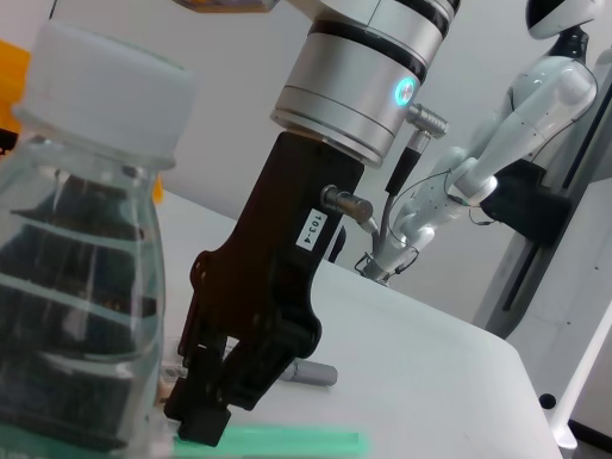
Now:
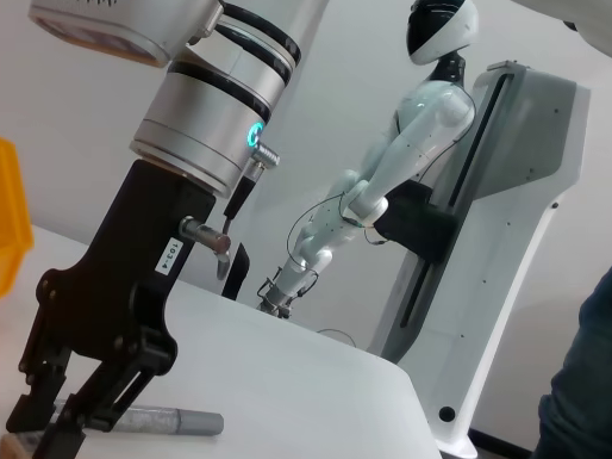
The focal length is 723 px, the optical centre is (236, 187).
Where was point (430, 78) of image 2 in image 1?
[550, 53]
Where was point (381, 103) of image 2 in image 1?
[494, 78]
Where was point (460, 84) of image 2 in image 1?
[581, 60]
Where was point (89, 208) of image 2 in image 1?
[204, 170]
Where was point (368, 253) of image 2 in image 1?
[471, 233]
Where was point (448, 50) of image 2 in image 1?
[570, 24]
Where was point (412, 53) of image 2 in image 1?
[531, 26]
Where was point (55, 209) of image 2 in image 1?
[172, 170]
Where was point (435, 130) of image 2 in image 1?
[552, 108]
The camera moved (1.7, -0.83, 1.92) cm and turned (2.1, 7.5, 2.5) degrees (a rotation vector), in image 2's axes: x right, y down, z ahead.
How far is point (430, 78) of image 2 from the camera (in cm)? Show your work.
In image 1: (550, 53)
Lens distortion: small
Without the rotation = (550, 53) rotated by (-2.1, -7.5, -2.5) degrees = (436, 75)
Shift in x = 436 - 430 = 6 px, too small to triangulate
Depth by eye: about 208.8 cm
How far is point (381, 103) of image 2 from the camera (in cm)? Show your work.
In image 1: (494, 78)
Lens distortion: small
Without the rotation = (494, 78) rotated by (-2.1, -7.5, -2.5) degrees = (386, 100)
Shift in x = 386 - 381 = 5 px, too small to triangulate
Depth by eye: about 259.8 cm
